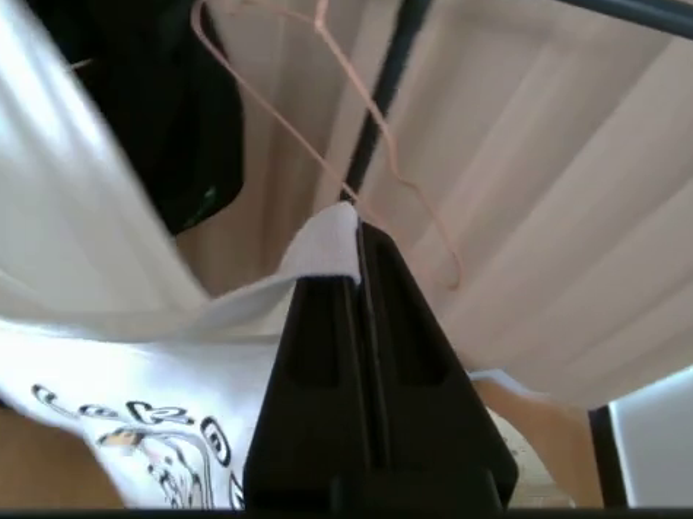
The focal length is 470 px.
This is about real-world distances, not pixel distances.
<question>How far is the spot at (98, 499) to the spot at (483, 226)?</question>
<answer>around 109 centimeters</answer>
<question>Which is at a greater distance from the camera, the spot at (324, 80) or the spot at (483, 226)?</question>
<answer>the spot at (483, 226)</answer>
<question>How far is it from the spot at (524, 44) over to the spot at (312, 111)?</question>
<answer>around 33 centimeters</answer>
<question>How much depth separates the spot at (524, 44) from the spot at (312, 111)?</question>
<answer>around 13 centimeters</answer>
<question>How far from the spot at (568, 203) is the spot at (324, 80)?</question>
<answer>around 49 centimeters</answer>
<question>If I'm looking through this camera, how far away is the spot at (568, 203)?</question>
<answer>around 88 centimeters</answer>
